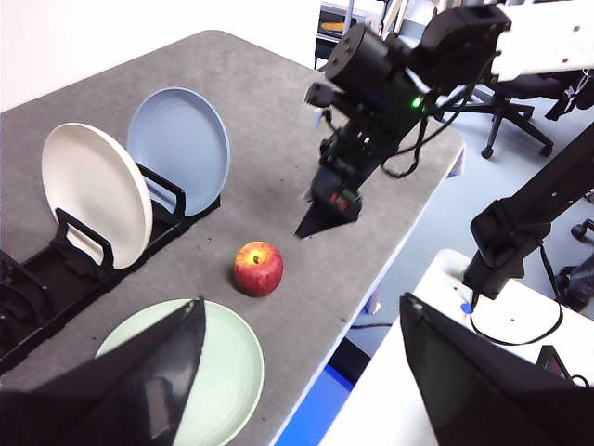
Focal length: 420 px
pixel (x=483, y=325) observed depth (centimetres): 62.2
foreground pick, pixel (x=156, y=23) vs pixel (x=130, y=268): pixel (x=130, y=268)
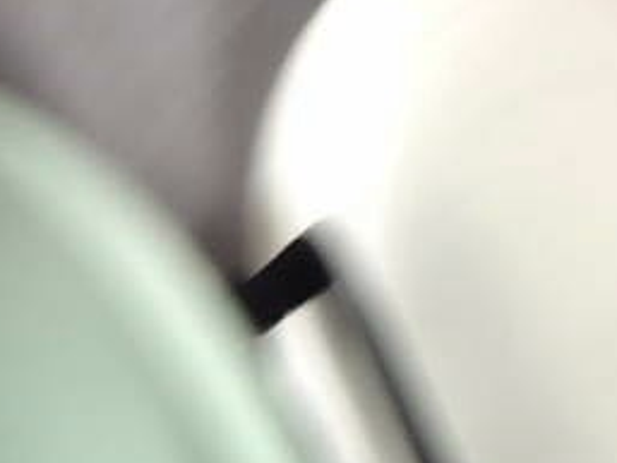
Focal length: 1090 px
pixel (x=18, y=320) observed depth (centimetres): 19.9
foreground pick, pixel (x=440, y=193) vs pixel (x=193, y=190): pixel (x=440, y=193)
